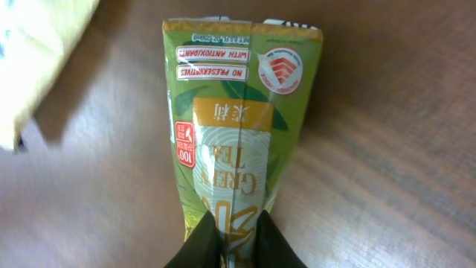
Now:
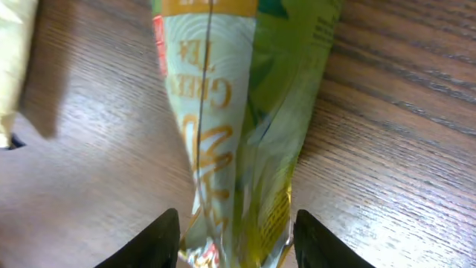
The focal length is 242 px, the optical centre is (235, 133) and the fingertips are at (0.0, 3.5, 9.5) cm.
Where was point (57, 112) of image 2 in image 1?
[65, 124]
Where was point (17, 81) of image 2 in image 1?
[41, 96]
